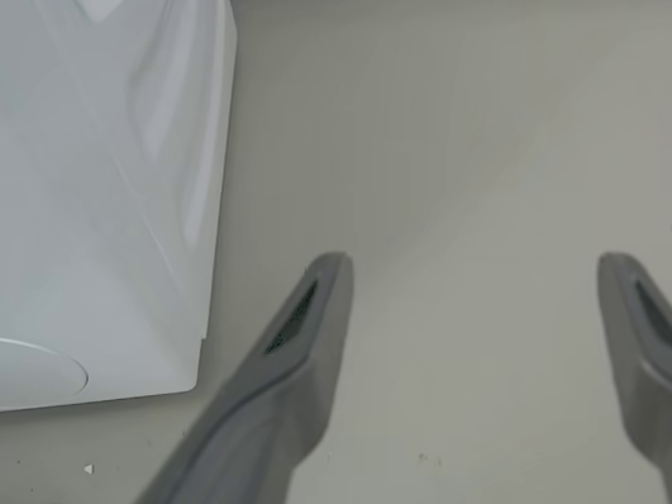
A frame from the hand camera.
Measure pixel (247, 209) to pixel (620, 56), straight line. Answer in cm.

48.9

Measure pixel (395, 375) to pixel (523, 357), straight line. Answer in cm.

10.6

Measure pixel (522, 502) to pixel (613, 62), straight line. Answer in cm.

54.3

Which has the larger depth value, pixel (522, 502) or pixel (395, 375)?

pixel (395, 375)

